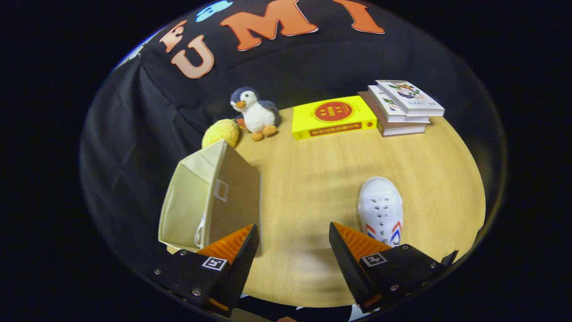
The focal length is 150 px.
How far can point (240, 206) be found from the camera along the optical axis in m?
0.301

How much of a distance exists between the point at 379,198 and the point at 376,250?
0.206 metres

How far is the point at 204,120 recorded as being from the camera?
3.305 ft

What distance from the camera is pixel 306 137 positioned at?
0.481 m

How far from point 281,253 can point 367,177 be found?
29.7 centimetres

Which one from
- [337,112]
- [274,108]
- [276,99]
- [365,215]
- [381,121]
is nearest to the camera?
[365,215]

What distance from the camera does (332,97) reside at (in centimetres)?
67.9

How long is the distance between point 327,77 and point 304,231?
74.6 centimetres

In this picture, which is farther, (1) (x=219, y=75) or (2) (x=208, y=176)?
(1) (x=219, y=75)

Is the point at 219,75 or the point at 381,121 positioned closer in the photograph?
the point at 381,121

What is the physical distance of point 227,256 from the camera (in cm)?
7.9

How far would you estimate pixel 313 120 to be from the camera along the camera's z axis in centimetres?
47.4

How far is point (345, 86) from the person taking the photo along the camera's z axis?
60.1 centimetres

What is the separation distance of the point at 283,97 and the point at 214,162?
58.5 centimetres

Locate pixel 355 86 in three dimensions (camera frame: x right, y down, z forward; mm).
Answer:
(330, -467, 580)

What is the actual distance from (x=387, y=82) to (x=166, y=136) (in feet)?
4.879

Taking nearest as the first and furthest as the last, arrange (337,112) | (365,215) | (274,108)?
1. (365,215)
2. (337,112)
3. (274,108)

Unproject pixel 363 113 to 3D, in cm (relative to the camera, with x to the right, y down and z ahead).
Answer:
(24.3, -20.5, 41.9)

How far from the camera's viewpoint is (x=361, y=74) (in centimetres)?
51.2

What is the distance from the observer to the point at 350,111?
1.462 ft

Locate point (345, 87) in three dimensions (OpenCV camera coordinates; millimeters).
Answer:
(278, -463, 606)

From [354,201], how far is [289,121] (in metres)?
0.437
